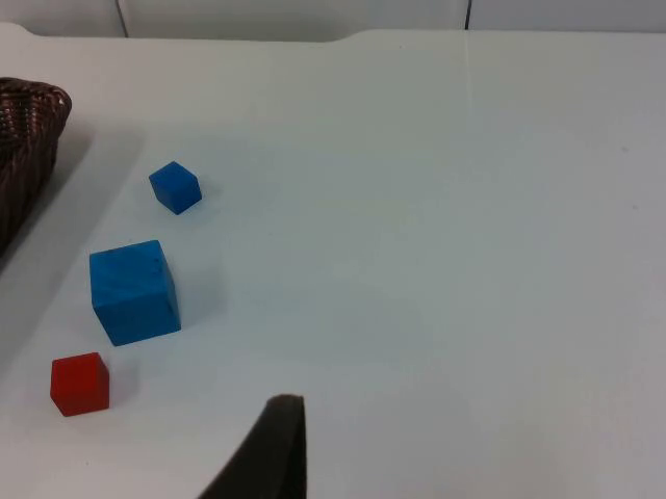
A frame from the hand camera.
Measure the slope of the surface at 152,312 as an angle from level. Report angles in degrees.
89
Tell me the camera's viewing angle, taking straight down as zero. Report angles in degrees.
42
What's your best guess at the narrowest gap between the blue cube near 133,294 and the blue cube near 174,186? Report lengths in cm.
7.8
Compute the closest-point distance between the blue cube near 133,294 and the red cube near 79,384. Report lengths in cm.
2.2
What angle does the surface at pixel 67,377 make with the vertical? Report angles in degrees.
89
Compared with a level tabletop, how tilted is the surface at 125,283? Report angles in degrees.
2
